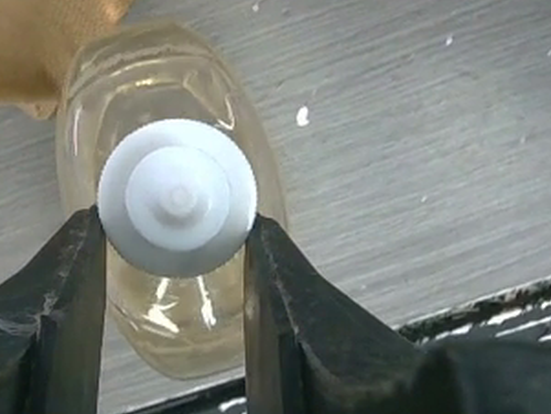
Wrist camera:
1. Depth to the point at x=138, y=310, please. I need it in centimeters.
Somewhere near 15.7 centimeters.
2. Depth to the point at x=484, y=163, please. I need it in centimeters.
Maybe 36.8 centimeters.
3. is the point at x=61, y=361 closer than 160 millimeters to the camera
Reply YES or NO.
YES
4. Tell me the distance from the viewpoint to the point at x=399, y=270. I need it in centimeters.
About 37.1 centimeters.
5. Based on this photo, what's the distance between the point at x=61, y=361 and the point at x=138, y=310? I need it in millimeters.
Around 73 millimeters.
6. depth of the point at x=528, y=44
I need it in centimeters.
Approximately 36.1 centimeters.
